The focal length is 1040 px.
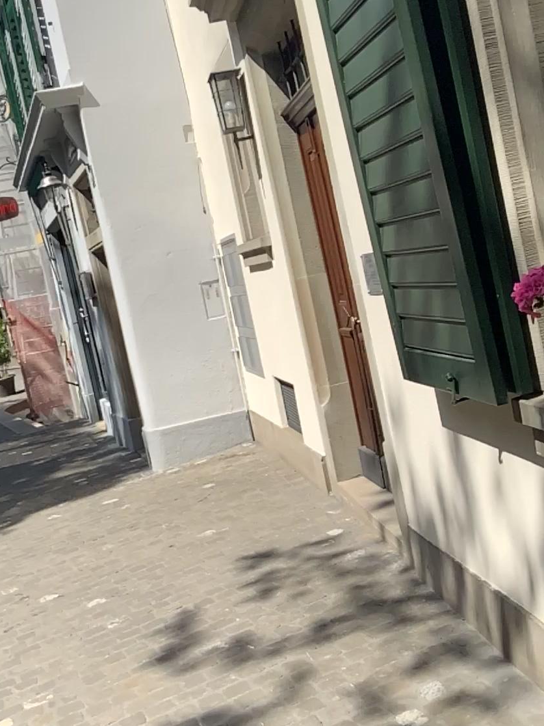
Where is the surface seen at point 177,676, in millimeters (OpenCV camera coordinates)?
(-331, 1105, 3659)

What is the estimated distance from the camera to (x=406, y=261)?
285 cm

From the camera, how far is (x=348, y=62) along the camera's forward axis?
2813 millimetres

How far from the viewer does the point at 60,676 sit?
3.92m

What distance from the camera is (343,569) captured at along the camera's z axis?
4.33 meters

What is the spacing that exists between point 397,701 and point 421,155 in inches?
61.9

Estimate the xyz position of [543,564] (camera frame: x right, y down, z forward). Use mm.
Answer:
(715, 530, 2717)

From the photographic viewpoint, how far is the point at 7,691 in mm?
3879

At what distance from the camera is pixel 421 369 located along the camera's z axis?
9.80 ft

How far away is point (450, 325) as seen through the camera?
265 centimetres

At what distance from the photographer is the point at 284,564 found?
460 cm

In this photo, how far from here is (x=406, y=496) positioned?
411 cm

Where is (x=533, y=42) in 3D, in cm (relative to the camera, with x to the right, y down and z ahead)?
(58, -71, 231)
